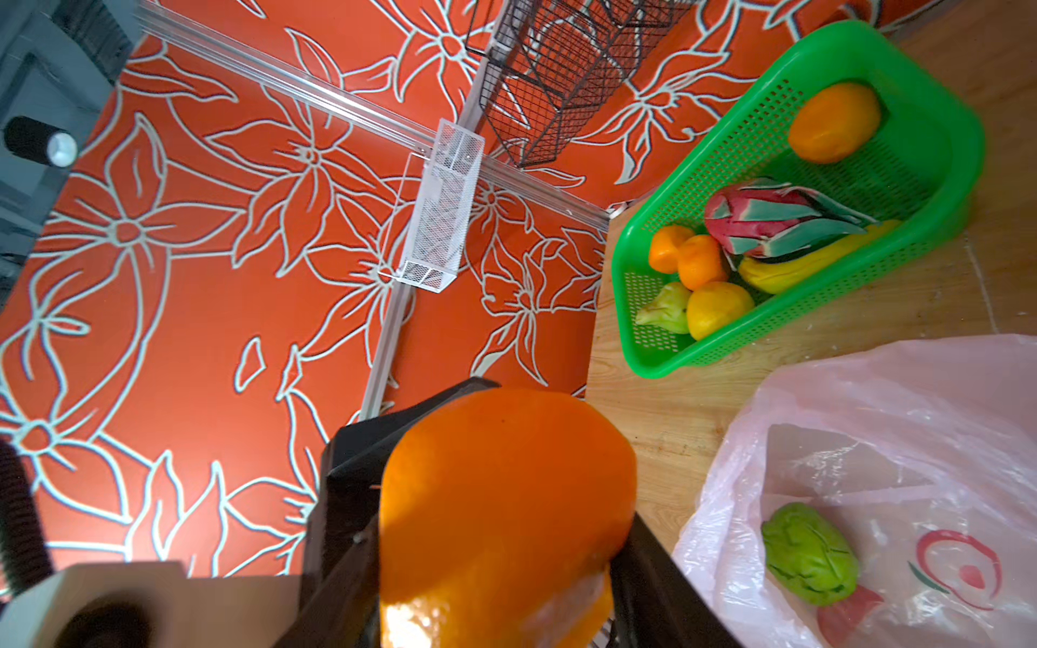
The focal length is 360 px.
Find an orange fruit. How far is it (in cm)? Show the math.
Position in the image: (509, 480)
Endpoints: (379, 518), (632, 518)
Size in the image = 632 - 379 = 253 px
Actual size: about 5.4 cm
Depth = focal length * actual size / size in the image = 360 * 5.4 / 253 = 7.7 cm
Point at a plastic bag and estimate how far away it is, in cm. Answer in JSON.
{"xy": [891, 435], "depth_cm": 16.7}
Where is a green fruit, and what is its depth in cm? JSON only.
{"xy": [812, 561], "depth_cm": 30.0}
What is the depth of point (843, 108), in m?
0.376
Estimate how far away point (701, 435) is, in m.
0.496
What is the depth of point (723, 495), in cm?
23.4
